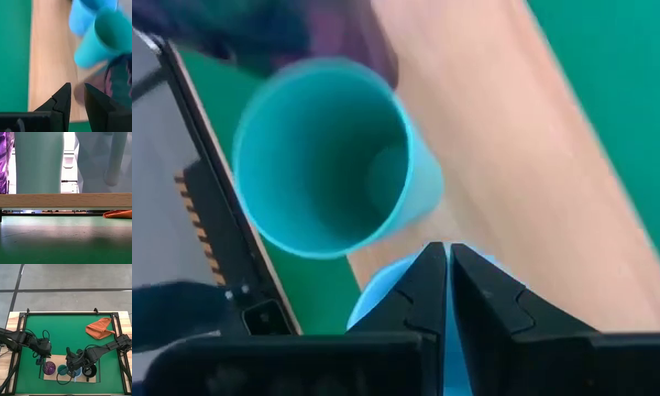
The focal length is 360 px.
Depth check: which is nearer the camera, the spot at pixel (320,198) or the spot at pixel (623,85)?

the spot at pixel (320,198)

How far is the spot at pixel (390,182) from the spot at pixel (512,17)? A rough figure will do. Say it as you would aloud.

fourteen centimetres

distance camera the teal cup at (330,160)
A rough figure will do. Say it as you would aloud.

twenty-two centimetres

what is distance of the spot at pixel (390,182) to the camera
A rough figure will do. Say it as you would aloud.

twenty-six centimetres

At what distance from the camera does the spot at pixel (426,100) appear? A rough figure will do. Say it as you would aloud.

twenty-six centimetres

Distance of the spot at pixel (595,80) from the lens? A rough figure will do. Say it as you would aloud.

twenty-seven centimetres

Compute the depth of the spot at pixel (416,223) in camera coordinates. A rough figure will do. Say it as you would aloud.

twenty-six centimetres

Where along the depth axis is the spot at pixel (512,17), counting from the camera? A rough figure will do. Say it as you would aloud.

twenty-four centimetres

